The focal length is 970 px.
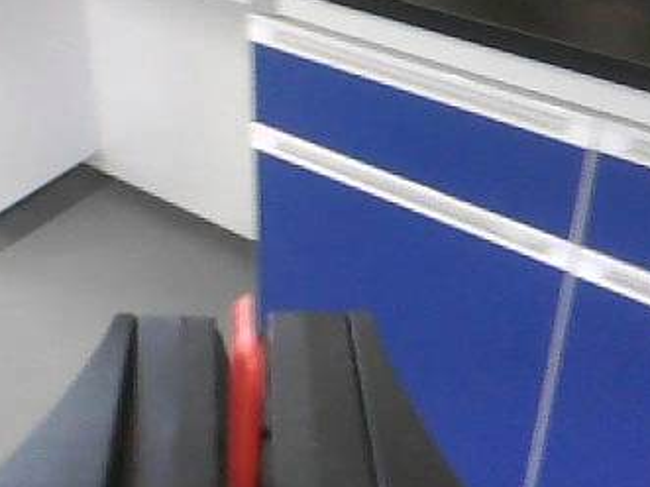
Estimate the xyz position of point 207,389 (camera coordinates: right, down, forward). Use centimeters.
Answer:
(-1.3, 1.5, 10.5)

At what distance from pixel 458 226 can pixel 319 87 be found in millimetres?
207

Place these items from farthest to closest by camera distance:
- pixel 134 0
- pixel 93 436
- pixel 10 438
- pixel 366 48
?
1. pixel 134 0
2. pixel 10 438
3. pixel 366 48
4. pixel 93 436

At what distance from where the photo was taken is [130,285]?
66.71 inches

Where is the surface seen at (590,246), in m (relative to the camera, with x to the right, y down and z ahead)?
(0.249, 0.001, 0.949)

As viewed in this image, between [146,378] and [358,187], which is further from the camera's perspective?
[358,187]

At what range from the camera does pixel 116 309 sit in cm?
164.2

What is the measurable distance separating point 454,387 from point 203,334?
1.066 meters

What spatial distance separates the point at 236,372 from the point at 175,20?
1543 millimetres

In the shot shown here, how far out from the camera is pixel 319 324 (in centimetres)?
12.0

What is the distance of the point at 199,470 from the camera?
94 mm

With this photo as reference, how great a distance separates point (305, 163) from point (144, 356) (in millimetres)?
1000

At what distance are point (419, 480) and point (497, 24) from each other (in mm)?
812

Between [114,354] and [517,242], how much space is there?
909 mm

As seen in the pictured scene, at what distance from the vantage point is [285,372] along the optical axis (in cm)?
10.7

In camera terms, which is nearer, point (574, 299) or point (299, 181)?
point (574, 299)

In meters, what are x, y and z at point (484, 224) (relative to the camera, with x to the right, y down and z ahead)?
(0.161, -0.020, 1.007)

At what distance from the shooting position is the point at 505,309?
3.445 feet

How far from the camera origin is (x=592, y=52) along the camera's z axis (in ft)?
2.706

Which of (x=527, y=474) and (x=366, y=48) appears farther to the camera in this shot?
(x=527, y=474)

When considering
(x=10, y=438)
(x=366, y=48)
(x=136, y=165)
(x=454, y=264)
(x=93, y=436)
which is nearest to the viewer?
(x=93, y=436)

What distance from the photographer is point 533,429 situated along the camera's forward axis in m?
1.119

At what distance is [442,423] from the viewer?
118.8 centimetres
